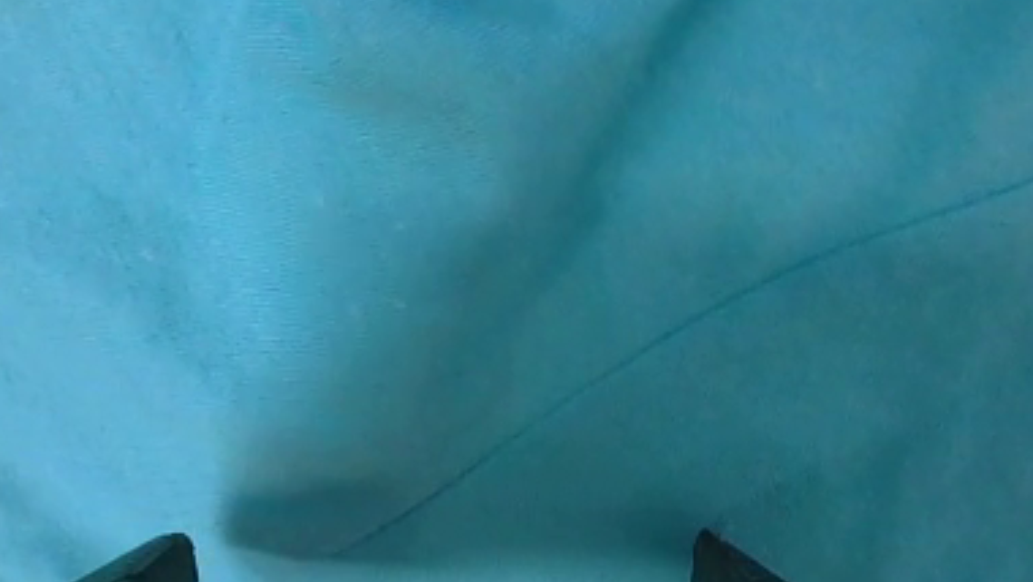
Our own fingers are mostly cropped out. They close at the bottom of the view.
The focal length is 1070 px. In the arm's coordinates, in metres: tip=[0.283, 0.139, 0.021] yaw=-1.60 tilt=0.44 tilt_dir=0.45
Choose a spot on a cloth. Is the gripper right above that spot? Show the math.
Cloth: at (433, 197)
Spot straight below the gripper: (455, 526)
Error right in the image ≈ -0.001 m
Error up in the image ≈ 0.050 m
Image right, in the arm's axes = (cos(yaw), sin(yaw)) = (cos(-1.60), sin(-1.60)) = (-0.029, -1.000)
Image up, in the arm's axes = (-sin(yaw), cos(yaw)) = (1.000, -0.029)
Move = error right × image right + error up × image up = -0.001 × (-0.029, -1.000) + 0.050 × (1.000, -0.029) = (0.050, 0.000) m
Goal = tip + move = (0.283, 0.139) + (0.050, 0.000) = (0.333, 0.139) m
Distance to move = √(0.050² + 0.000²) = 0.050 m
Lined up (within 0.02 m)? 0.050 ≥ 0.02, so no
